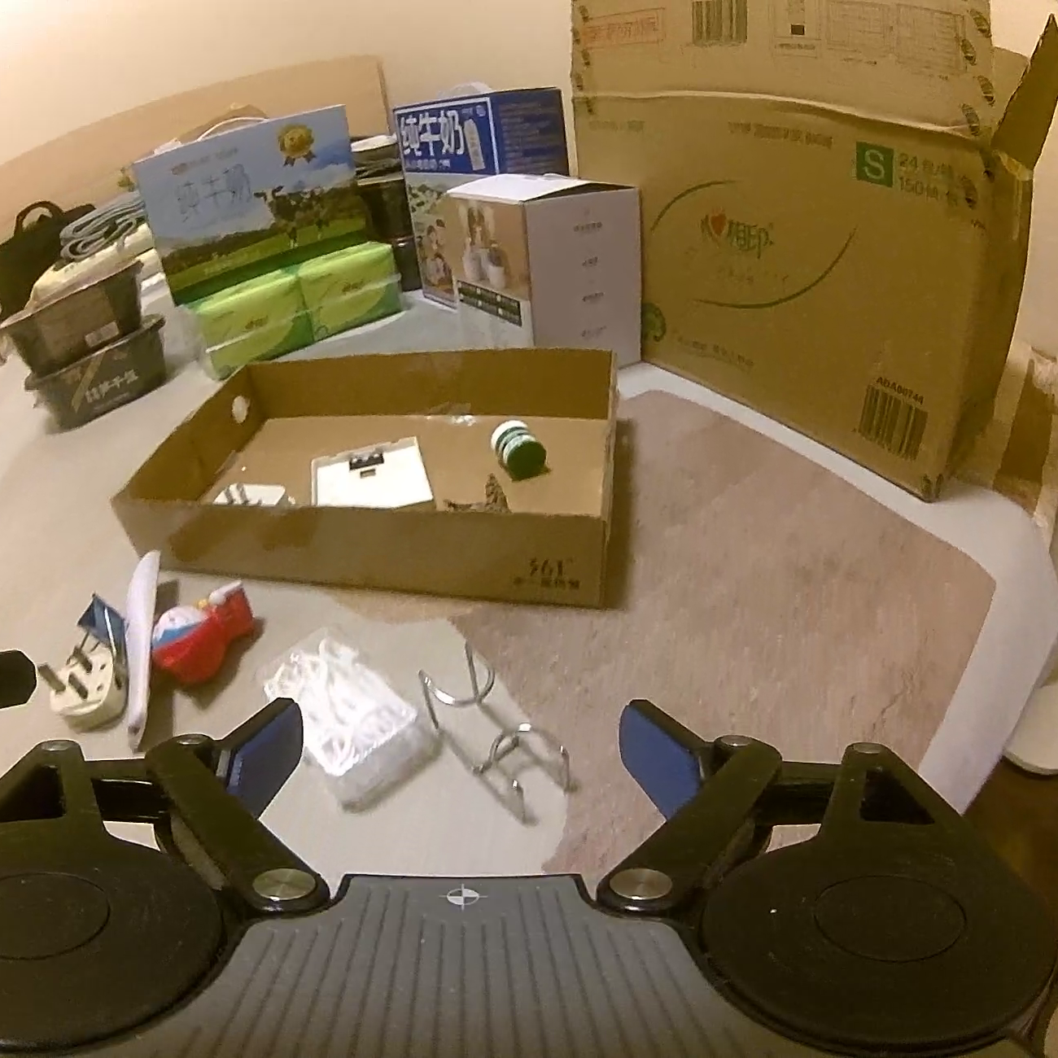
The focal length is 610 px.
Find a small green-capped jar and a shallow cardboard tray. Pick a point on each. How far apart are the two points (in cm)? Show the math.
Small green-capped jar: pixel (518, 448), depth ~ 42.5 cm
Shallow cardboard tray: pixel (381, 554), depth ~ 34.9 cm
Difference in the image plane ~ 11.5 cm
Depth difference = 42.5 - 34.9 = 7.6 cm
Straight-line distance = sqrt(difference in the image plane**2 + depth difference**2) = sqrt(11.5**2 + 7.6**2) = 13.8 cm
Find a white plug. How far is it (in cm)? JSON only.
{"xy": [84, 692], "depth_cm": 30.8}
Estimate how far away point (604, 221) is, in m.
0.460
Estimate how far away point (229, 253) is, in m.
0.645
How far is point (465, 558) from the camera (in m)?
0.338
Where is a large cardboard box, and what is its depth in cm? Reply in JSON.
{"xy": [813, 260], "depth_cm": 35.6}
